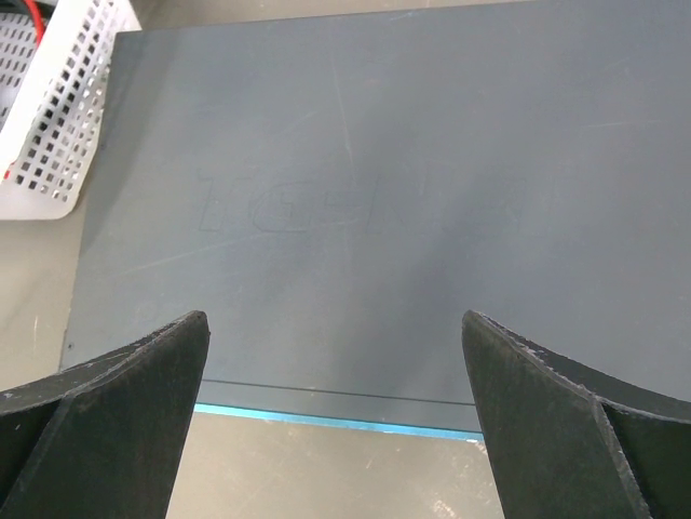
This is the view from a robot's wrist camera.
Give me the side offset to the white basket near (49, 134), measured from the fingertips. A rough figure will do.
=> 21 centimeters left, roughly.
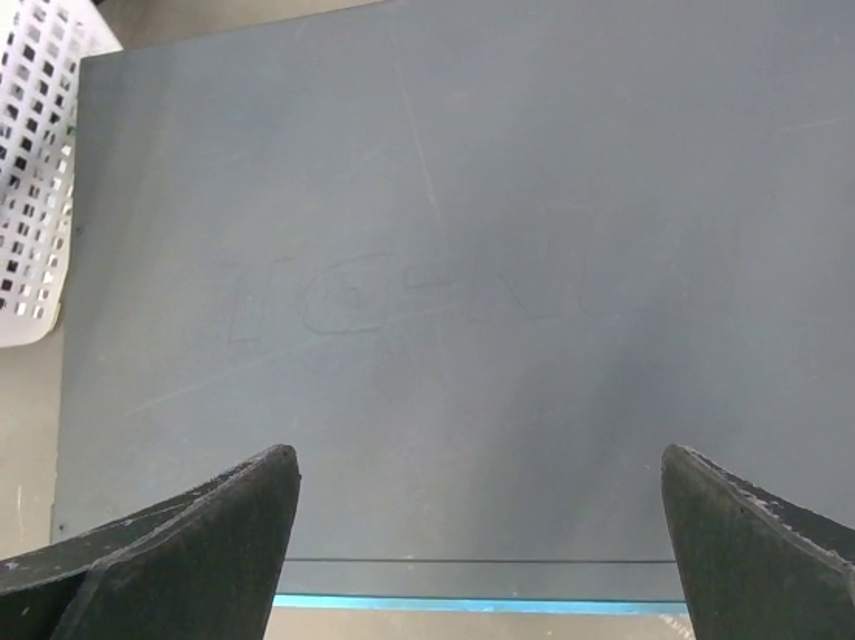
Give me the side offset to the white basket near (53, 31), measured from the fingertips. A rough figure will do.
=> 22 centimeters left, roughly.
